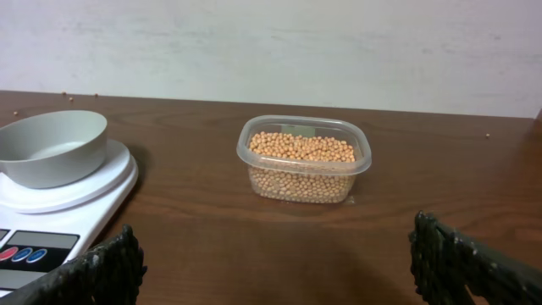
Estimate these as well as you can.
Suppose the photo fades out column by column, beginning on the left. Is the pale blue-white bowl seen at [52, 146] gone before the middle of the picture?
Yes

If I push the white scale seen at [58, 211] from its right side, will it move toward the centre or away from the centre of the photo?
Away from the centre

